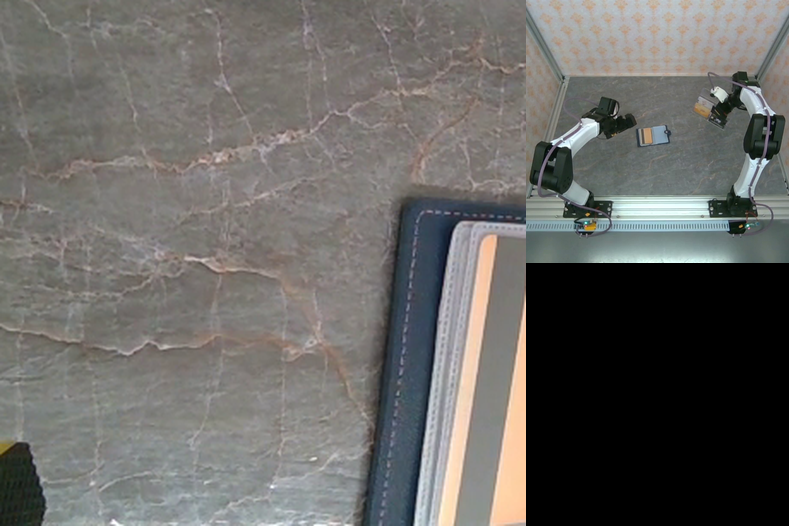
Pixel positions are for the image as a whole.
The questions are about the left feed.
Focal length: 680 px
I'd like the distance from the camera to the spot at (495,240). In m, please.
0.177 m
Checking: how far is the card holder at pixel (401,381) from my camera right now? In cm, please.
18.2 cm
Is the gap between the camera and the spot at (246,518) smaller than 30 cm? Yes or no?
yes
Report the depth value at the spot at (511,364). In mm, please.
186 mm
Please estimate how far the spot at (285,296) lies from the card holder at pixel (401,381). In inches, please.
1.6 in
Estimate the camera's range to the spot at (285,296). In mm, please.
172 mm
